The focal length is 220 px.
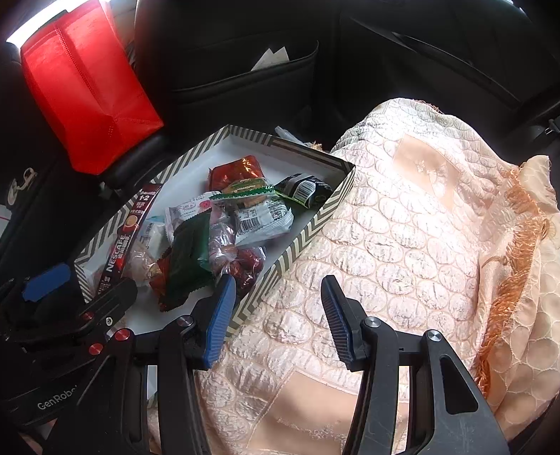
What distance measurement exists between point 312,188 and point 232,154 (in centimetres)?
17.2

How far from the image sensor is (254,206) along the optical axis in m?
0.201

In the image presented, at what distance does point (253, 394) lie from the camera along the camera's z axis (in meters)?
0.137

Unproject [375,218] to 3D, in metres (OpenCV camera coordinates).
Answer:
(0.106, -0.010, 0.225)

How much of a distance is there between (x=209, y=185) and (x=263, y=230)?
12.7 cm

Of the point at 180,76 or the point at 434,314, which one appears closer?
the point at 434,314

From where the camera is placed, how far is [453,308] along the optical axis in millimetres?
163

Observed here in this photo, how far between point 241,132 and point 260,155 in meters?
0.056

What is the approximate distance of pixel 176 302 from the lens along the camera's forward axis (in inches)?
6.75

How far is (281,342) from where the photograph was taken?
0.162 m

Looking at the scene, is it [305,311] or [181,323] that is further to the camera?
[305,311]

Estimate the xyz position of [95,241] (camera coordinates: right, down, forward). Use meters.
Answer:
(-0.257, 0.020, 0.222)

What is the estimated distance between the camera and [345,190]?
23.5 cm

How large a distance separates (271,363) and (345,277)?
10.1 cm

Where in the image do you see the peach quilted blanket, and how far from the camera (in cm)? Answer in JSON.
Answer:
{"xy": [404, 227], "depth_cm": 21.8}

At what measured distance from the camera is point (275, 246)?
0.681 feet

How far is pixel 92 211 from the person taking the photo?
1.240 feet

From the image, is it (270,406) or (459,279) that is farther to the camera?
(459,279)
